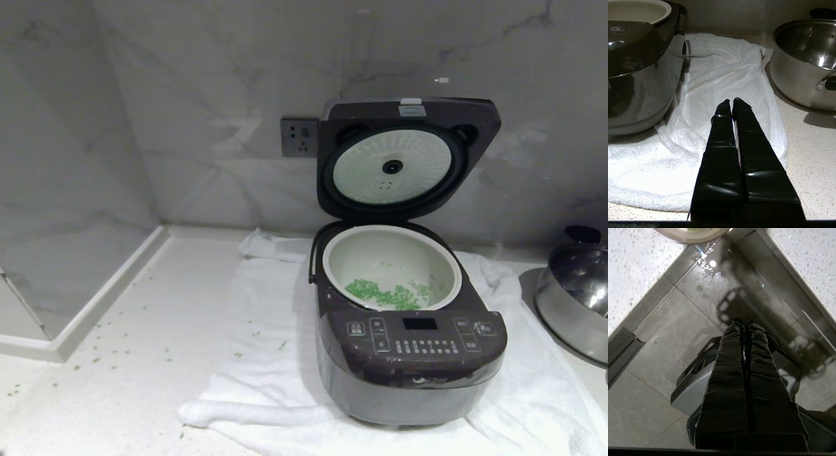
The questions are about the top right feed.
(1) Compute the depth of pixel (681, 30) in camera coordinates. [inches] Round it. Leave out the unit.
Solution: 16
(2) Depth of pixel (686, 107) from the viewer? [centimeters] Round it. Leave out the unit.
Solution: 44
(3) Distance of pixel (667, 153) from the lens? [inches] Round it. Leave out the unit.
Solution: 14
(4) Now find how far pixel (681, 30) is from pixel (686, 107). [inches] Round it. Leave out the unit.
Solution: 6
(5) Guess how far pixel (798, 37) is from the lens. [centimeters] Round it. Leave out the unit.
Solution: 54
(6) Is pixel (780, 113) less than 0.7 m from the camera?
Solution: yep
